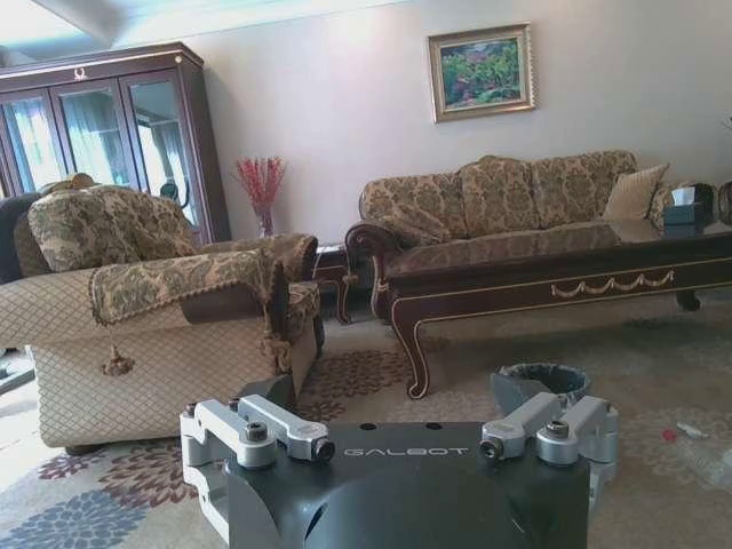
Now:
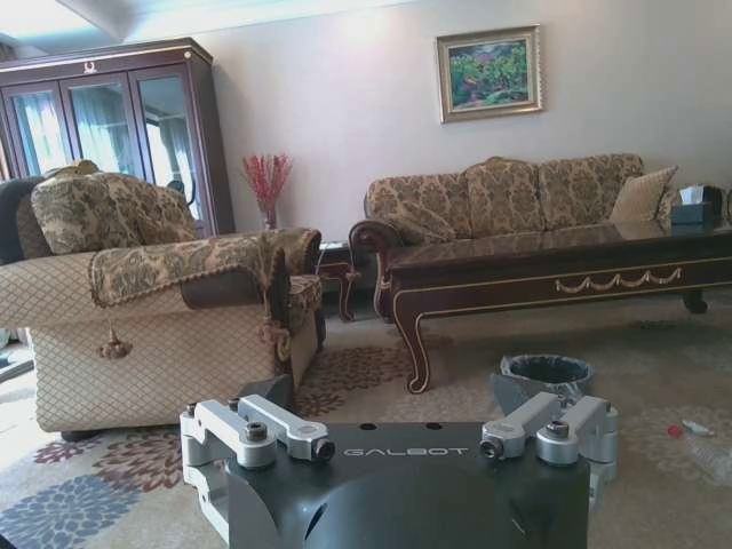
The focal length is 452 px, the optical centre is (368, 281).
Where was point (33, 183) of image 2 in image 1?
[30, 201]
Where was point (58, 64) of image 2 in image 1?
[48, 71]
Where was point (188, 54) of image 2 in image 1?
[179, 58]
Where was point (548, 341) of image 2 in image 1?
[544, 342]
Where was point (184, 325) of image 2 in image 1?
[186, 339]
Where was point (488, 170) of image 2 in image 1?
[482, 170]
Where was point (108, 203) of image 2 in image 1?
[105, 218]
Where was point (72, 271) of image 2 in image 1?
[72, 289]
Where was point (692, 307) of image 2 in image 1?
[685, 304]
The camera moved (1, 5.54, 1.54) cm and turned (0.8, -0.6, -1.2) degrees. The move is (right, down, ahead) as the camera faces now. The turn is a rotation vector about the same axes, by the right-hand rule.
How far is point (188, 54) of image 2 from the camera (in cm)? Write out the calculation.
In image 1: (179, 58)
Lens distortion: small
With the camera's turn undone = (179, 58) rotated by (-0.8, 0.6, 1.2) degrees = (190, 63)
Parallax in y = 63 - 54 = 9 px, too small to triangulate
Depth by eye ≈ 311.1 cm
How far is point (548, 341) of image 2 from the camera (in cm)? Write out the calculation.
In image 1: (544, 342)
Lens distortion: small
With the camera's turn undone = (544, 342) rotated by (-0.8, 0.6, 1.2) degrees = (548, 352)
Parallax in y = 352 - 341 = 11 px
Pixels from centre = 352 - 281 = 71 px
Depth = (focal length · move down - pixels from centre · move ahead) / parallax = (452 · 5.54 - 71 · 1.54) / 11 = (2504.08 - 109.34) / 11 = 2394.74 / 11 = 217.7 cm
